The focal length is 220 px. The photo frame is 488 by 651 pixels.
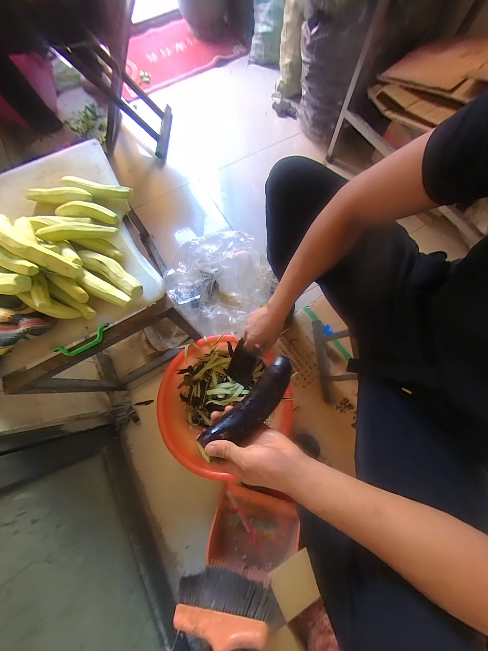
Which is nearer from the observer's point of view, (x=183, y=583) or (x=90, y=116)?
(x=183, y=583)

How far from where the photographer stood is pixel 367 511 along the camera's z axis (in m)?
0.273

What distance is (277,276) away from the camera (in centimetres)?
66.8

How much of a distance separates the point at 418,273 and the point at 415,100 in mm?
808

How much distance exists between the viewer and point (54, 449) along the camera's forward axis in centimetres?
57.8

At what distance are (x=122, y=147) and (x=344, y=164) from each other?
1188 mm

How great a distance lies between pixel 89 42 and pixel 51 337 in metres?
1.184

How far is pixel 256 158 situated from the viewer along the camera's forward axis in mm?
1130

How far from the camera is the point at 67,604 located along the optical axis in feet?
1.446

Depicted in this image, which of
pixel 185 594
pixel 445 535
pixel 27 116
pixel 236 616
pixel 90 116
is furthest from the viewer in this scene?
pixel 90 116

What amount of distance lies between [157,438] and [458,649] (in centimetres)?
82.5

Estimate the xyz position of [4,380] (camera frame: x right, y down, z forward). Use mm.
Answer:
(-517, 119, 476)

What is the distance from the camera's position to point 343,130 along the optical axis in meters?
1.017

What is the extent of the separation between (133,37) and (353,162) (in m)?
1.457

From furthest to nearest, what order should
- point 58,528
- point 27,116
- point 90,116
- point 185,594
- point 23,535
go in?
point 90,116
point 27,116
point 185,594
point 58,528
point 23,535

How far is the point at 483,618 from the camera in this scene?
220mm

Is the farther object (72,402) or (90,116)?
(90,116)

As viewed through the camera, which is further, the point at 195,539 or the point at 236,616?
the point at 195,539

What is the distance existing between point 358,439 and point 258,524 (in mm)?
492

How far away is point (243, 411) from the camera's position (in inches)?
13.58

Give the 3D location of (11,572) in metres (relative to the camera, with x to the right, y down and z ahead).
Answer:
(-0.407, 0.433, 0.387)

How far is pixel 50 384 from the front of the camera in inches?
22.23

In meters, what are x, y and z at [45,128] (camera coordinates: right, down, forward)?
(-0.987, -0.980, 1.097)
